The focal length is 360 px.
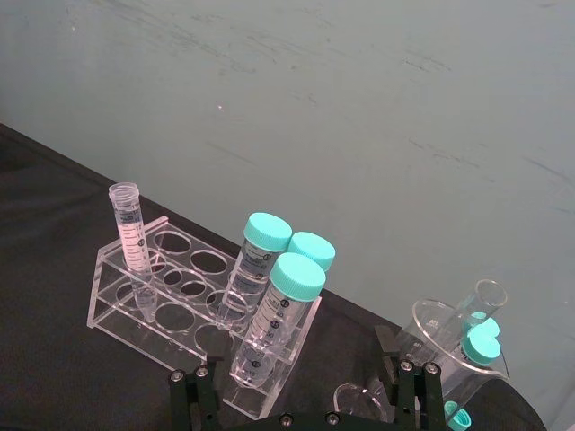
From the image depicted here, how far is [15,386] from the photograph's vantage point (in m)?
0.239

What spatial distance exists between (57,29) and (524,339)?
119.9 cm

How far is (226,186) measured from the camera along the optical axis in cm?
80.6

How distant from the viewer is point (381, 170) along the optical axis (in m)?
0.690

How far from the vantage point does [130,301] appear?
0.300m

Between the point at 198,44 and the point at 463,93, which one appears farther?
the point at 198,44

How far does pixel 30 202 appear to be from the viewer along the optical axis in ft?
1.243

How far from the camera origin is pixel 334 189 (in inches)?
28.91

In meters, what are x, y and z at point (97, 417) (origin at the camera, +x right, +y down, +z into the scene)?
(-0.130, 0.139, 0.242)

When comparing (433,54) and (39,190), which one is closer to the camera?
(39,190)

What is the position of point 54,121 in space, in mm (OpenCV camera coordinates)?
(-577, -235, 872)

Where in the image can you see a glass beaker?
(431, 332)

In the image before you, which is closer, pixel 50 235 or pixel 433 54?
pixel 50 235

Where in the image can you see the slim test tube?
[134,248]

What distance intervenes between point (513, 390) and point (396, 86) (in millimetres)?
493

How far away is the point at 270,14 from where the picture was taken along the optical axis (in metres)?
0.655

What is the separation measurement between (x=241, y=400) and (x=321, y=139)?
0.534m

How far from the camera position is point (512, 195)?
2.062ft

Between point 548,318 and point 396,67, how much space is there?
22.15 inches
